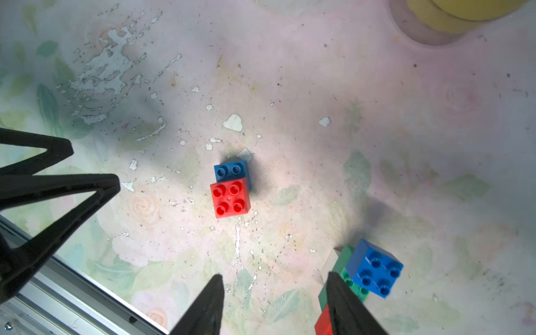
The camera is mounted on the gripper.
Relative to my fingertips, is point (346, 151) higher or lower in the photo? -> Higher.
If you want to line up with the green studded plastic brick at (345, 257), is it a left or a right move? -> Right.
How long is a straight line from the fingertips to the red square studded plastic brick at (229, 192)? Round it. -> 10 cm.
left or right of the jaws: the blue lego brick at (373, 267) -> Right.
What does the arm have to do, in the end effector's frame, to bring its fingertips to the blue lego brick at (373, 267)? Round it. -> Right: 8 cm, down: 4 cm, forward: 4 cm.
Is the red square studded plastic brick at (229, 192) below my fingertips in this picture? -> No.
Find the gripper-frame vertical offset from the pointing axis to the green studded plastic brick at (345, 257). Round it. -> Down: 7 cm.
